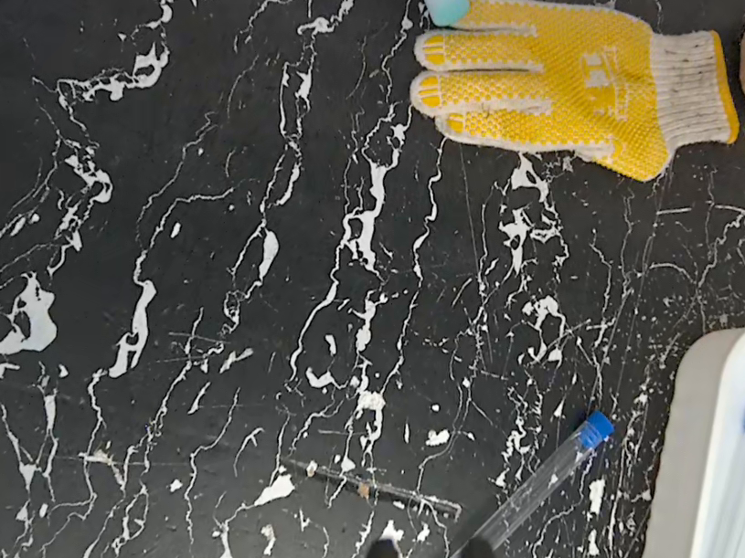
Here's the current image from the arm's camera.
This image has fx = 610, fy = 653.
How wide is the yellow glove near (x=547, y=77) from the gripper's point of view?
About 10.2 cm.

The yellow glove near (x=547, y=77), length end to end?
About 23.6 cm.

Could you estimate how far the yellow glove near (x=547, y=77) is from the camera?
About 40.4 cm.

